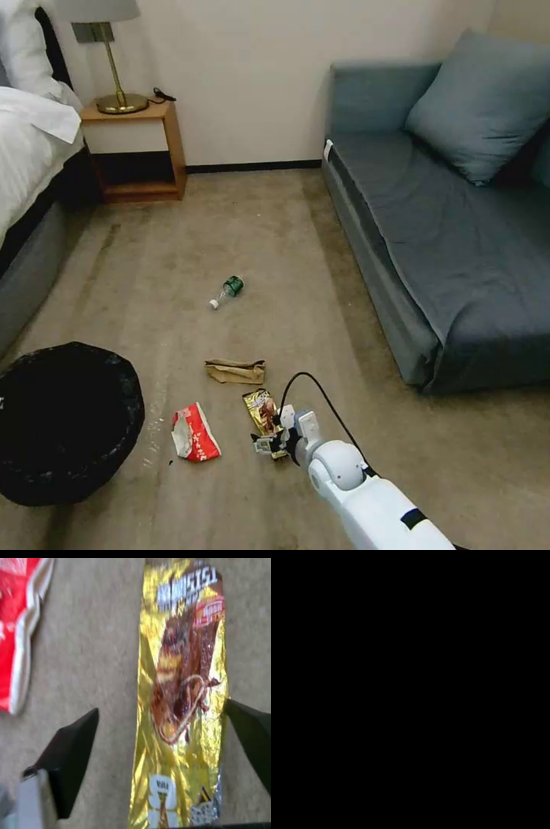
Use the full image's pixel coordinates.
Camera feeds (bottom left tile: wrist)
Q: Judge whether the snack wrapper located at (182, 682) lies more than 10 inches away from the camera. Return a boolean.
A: False
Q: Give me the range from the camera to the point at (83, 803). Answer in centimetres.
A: 13.5 centimetres
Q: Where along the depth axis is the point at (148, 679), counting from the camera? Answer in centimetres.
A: 14.5 centimetres
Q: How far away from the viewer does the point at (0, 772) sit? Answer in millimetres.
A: 156 millimetres
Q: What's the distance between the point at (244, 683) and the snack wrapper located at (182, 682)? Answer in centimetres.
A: 4.9 centimetres
